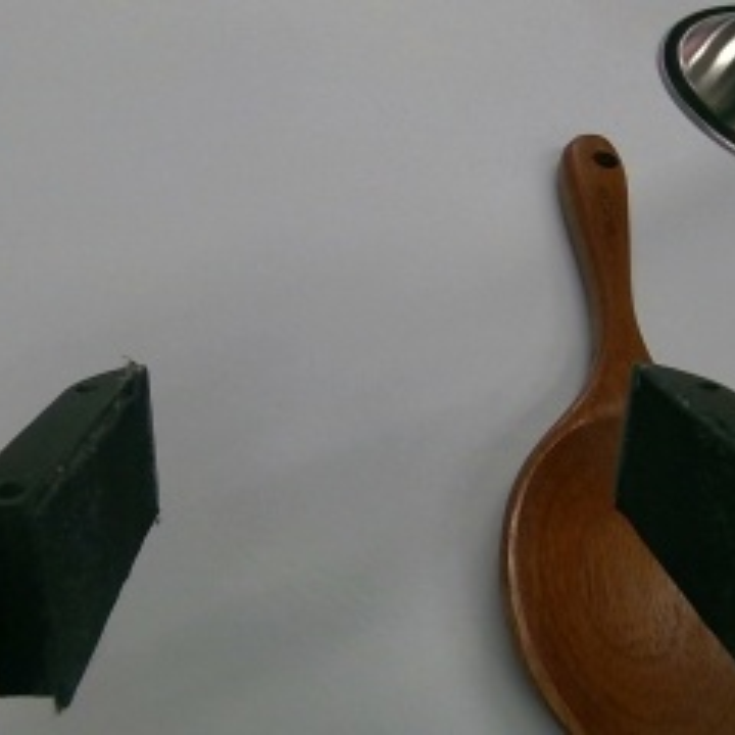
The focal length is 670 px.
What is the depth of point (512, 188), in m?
0.246
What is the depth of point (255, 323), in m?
0.203
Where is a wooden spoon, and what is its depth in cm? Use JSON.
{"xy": [632, 666], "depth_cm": 14.8}
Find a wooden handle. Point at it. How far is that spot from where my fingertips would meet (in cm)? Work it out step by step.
Where the fingertips would meet: at (375, 412), depth ~ 11.4 cm
Wooden handle: at (592, 176), depth ~ 23.2 cm
Ahead = object depth - fingertip depth = 23.2 - 11.4 = 11.8 cm
Right of the fingertips ~ 8.6 cm
Down from the fingertips ~ -7.5 cm
Total distance = sqrt(ahead**2 + right**2 + down**2) = sqrt(11.8**2 + 8.6**2 + (-7.5)**2) = 16.4 cm
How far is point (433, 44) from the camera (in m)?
0.297
